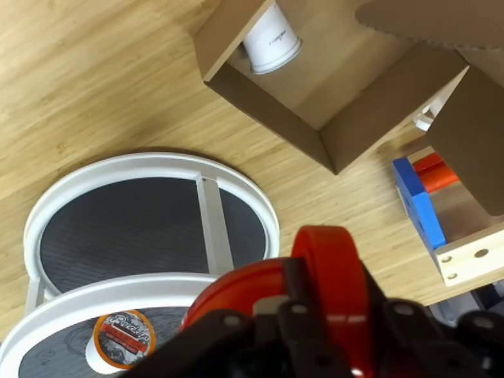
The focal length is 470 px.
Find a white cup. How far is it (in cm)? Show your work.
Position in the image: (271, 42)
Edge pixels: (247, 54), (290, 26)
Apparent size = sqrt((290 - 247)^2 + (54 - 26)^2) = 51 px
Actual size: about 3.9 cm
Depth = focal length * actual size / apparent size = 470 * 3.9 / 51 = 35.9 cm
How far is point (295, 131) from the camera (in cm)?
44.6
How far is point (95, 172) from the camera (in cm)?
46.5
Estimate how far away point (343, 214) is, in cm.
59.9
